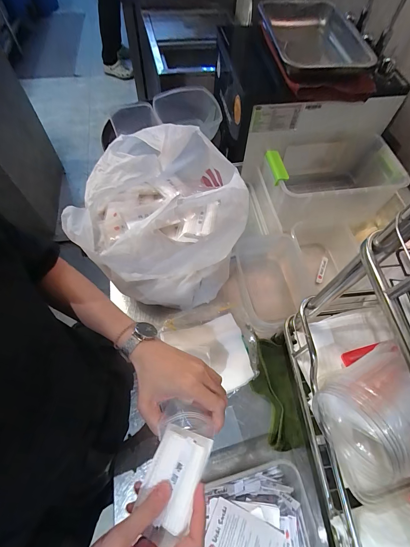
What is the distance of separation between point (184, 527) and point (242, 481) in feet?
0.71

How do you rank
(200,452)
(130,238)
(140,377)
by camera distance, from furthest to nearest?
(130,238) → (140,377) → (200,452)

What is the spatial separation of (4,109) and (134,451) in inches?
73.85

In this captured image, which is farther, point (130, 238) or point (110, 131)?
point (110, 131)

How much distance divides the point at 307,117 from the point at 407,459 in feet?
2.28

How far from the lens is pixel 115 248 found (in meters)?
0.39

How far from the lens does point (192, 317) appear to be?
0.58 meters

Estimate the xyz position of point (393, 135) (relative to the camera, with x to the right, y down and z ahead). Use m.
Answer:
(0.587, -0.428, 0.829)

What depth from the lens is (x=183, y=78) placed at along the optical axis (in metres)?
1.17

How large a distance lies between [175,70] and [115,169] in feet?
3.15

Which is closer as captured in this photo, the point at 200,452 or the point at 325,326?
the point at 200,452

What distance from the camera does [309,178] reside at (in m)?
0.81

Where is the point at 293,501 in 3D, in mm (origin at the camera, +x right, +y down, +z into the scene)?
(138, 355, 406)

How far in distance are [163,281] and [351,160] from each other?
645 millimetres

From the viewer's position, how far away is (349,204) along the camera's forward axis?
0.65 m

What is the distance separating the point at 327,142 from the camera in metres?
0.71

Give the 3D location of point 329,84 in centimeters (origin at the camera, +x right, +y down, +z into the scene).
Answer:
(28.6, -43.2, 61.8)

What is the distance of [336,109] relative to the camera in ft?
2.14

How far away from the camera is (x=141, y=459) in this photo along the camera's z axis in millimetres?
473

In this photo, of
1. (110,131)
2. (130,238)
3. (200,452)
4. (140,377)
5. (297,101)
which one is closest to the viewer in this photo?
(200,452)

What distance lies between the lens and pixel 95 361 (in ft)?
1.34

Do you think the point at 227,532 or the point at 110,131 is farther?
the point at 110,131

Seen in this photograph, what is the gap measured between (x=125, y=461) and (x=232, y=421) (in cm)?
20.4
